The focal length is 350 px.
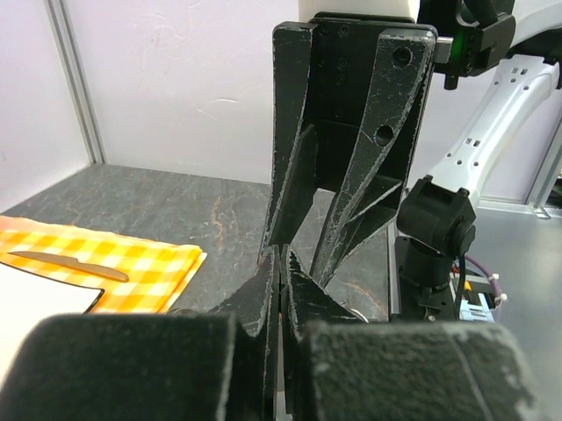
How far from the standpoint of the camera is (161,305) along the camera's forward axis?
0.43 metres

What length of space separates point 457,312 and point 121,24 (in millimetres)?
813

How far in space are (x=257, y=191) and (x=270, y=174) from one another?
0.09 m

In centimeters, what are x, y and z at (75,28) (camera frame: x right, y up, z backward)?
(-45.7, 39.7, -73.7)

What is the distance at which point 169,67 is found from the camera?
733mm

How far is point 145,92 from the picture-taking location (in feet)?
2.53

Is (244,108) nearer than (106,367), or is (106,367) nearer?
(106,367)

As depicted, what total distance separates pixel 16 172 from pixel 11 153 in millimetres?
39

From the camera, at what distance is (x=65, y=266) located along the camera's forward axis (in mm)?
502

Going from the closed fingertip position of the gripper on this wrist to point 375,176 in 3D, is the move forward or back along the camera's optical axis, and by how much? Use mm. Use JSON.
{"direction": "forward", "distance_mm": 41}

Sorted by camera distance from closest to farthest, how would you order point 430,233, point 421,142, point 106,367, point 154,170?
point 106,367 → point 430,233 → point 421,142 → point 154,170

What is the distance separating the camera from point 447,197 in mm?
407

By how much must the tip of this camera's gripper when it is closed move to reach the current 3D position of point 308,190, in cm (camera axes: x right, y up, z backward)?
(1.5, 3.1, -5.1)

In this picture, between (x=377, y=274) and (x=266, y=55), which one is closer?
(x=377, y=274)

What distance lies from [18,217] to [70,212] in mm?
87

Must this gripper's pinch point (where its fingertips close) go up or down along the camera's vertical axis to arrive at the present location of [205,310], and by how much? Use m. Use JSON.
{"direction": "down", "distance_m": 0.109}

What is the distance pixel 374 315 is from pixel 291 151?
33.7 centimetres

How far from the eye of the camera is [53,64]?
732 millimetres

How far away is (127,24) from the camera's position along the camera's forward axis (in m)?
0.71

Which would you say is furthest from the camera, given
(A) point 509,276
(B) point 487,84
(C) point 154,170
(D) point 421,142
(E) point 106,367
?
(C) point 154,170

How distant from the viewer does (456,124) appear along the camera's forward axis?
0.68 meters

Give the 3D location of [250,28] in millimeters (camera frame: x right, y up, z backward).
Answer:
(-69, 354, -661)

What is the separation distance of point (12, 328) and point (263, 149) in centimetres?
54.0

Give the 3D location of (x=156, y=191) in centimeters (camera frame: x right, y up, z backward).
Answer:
(-27.2, 4.2, -72.1)

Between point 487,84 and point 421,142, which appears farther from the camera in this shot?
point 421,142

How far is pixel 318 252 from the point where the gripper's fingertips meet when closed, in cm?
1.9

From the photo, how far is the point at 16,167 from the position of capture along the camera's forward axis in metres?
0.69
